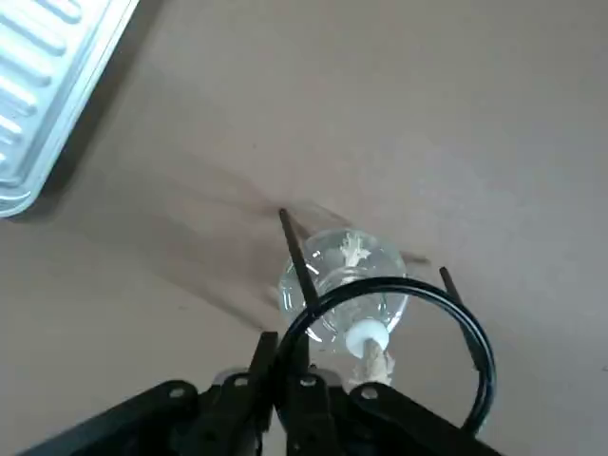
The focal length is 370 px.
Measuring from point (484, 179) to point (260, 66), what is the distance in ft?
0.550

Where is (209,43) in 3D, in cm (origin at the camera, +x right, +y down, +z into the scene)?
(-5.7, -11.3, 21.7)

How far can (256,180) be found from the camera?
0.240 metres

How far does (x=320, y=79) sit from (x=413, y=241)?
12.6 cm

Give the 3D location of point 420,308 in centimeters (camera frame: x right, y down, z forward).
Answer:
(8.5, 5.6, 27.4)

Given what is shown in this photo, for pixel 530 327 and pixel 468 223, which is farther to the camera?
pixel 530 327

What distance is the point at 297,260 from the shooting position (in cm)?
20.8

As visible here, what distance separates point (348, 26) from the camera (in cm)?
22.3

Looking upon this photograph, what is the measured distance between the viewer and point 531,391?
0.995 ft

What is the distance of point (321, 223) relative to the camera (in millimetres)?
252

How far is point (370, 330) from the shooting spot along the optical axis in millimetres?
164

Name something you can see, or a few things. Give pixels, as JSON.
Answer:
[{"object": "squat clear glass lamp", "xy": [328, 261]}]

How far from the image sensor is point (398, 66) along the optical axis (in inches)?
9.11

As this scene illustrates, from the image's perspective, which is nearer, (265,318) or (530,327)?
(265,318)

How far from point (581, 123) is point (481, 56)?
0.088 m

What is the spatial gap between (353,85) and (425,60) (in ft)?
0.158

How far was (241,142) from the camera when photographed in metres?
0.233

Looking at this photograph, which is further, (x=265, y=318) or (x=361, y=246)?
(x=265, y=318)
